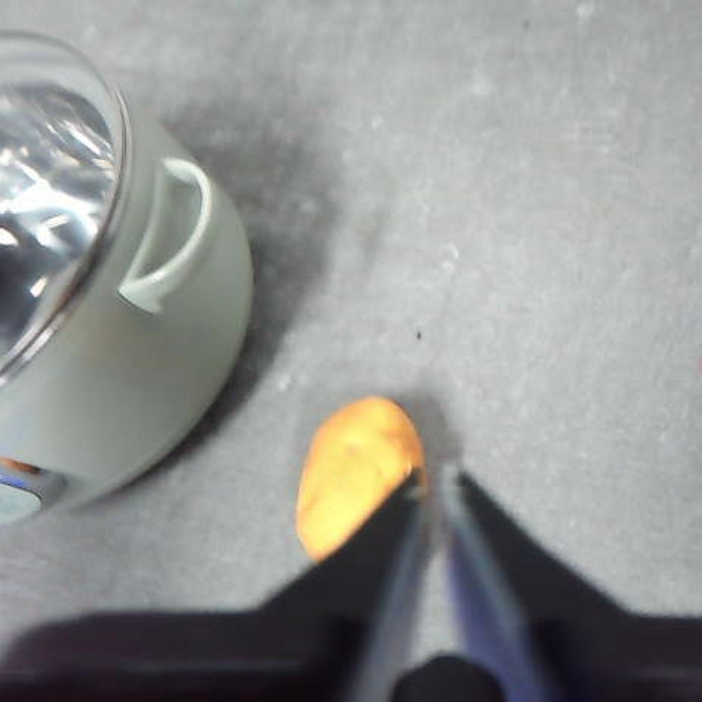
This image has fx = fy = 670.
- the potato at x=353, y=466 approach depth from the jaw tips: 15.5 centimetres
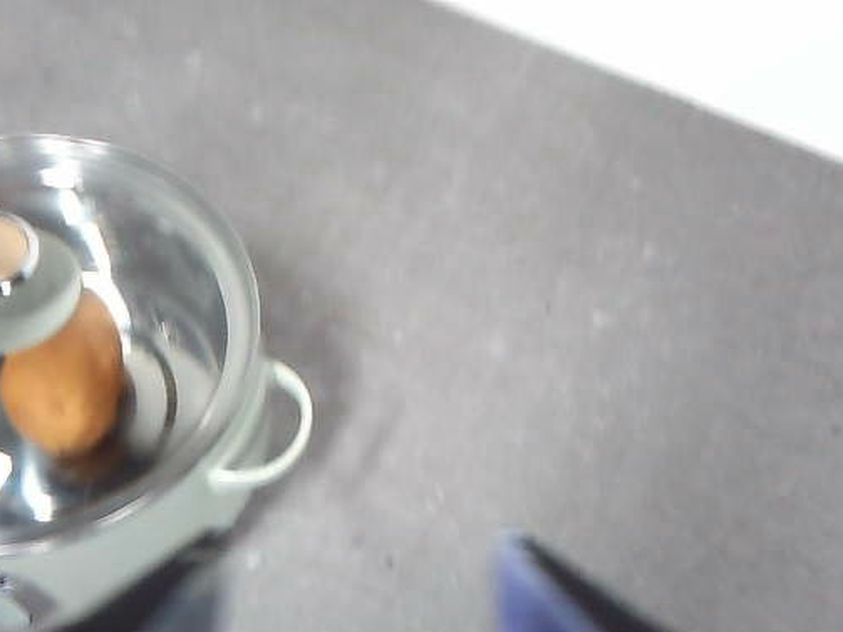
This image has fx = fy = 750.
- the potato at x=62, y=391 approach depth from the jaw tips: 26.2 centimetres
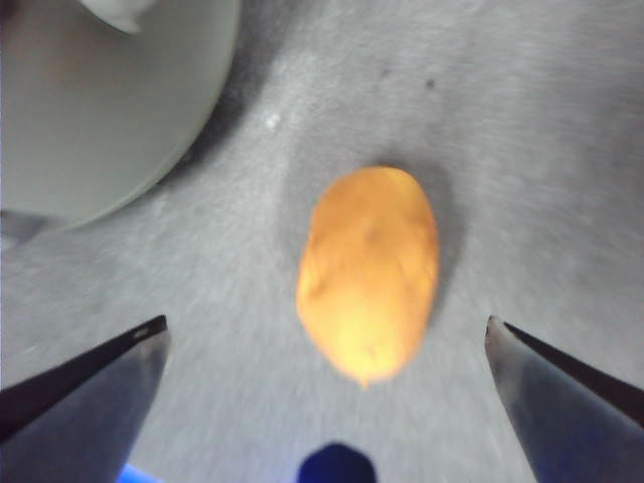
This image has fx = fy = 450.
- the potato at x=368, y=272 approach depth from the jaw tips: 5.1 centimetres
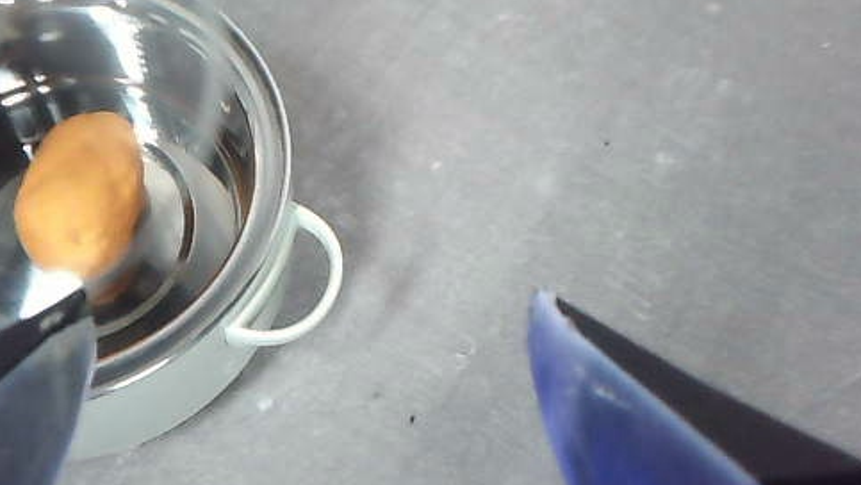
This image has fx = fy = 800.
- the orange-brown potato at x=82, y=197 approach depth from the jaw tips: 25.4 centimetres
